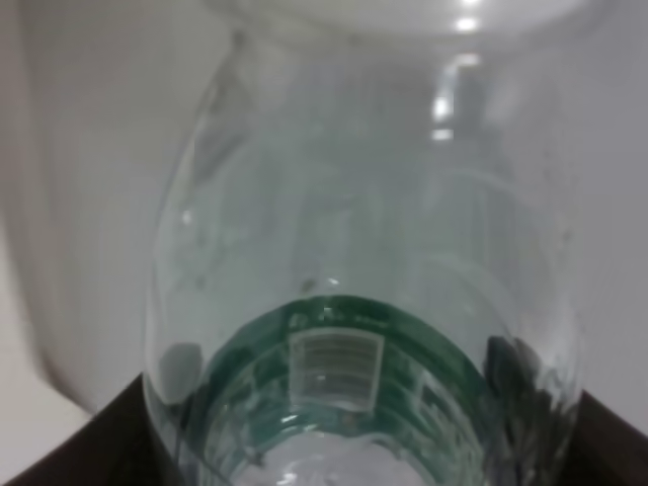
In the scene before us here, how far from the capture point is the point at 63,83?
26.5cm

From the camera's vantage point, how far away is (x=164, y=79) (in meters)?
0.270

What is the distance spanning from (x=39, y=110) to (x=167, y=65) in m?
0.058

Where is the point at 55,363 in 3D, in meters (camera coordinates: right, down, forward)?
(-0.142, 0.063, 0.326)

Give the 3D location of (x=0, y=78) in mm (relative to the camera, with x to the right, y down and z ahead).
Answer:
(-136, -69, 260)

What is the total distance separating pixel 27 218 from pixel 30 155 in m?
0.031

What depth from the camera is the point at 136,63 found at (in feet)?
0.869

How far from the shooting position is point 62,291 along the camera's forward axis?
0.997 feet

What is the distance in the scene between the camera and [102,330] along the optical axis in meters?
0.310

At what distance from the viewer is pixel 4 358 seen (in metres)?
0.290

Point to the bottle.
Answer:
(365, 294)

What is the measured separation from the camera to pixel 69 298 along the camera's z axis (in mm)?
305

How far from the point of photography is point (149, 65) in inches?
10.49

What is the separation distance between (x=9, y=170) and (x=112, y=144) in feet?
0.162

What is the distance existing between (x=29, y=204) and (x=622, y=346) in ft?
0.908
